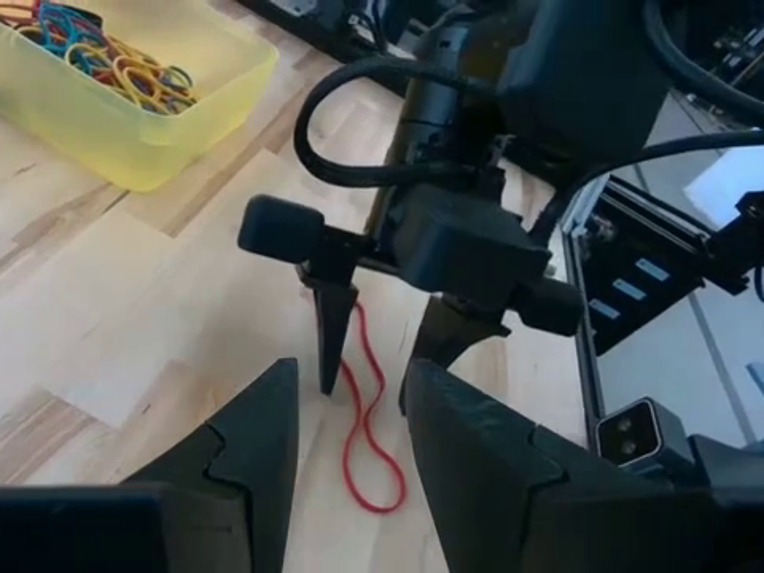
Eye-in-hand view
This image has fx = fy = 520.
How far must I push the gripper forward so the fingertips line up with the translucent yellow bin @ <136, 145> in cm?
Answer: The forward offset of the translucent yellow bin @ <136, 145> from the gripper's fingertips along the gripper's pointing direction is 22.7 centimeters.
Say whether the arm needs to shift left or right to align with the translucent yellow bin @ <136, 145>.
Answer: Compared with the jaws, the translucent yellow bin @ <136, 145> is off to the left.
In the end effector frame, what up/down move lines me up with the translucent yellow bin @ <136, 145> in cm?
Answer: The TCP, moving up or down in the tool frame to center on the translucent yellow bin @ <136, 145>, needs to go 3.2 centimeters up.
